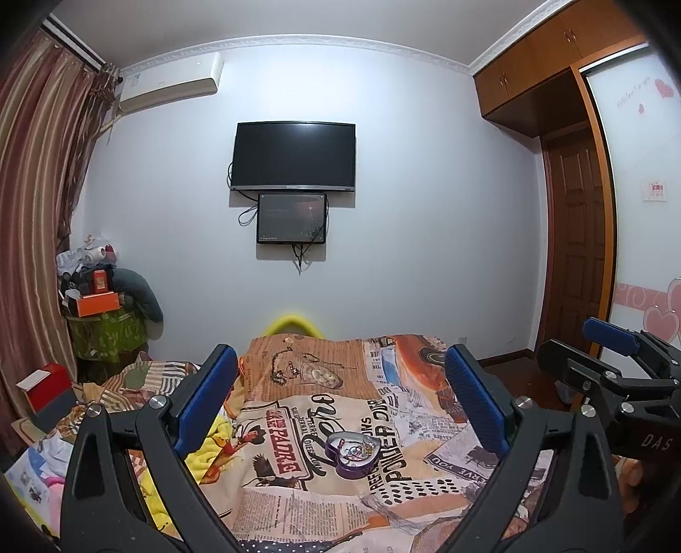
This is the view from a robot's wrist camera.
Input: What's the depth to the purple heart-shaped tin, in m?
Output: 0.38 metres
Input: How broad is the smaller screen, in m?
Output: 0.39 metres
Input: What's the length of the vector from the wall-mounted TV located at (x=294, y=156) to the purple heart-shaped tin located at (x=352, y=454), in m?
Output: 1.46 metres
